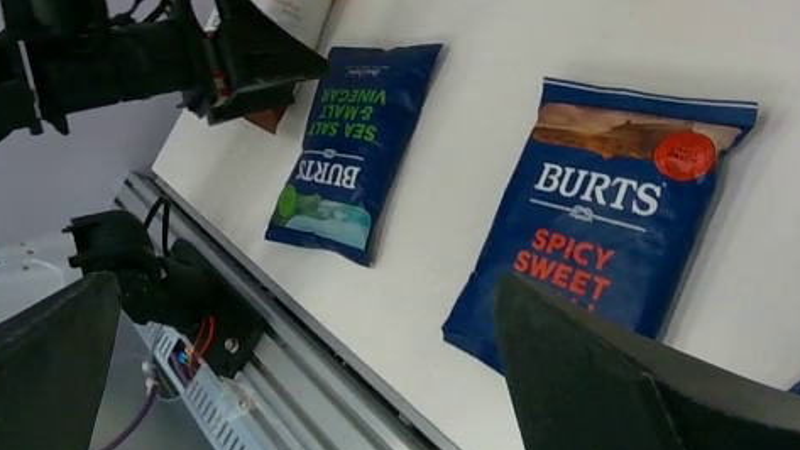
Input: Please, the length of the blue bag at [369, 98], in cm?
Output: ~18.4 centimeters
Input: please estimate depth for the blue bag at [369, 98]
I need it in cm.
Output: ~56.6 centimeters
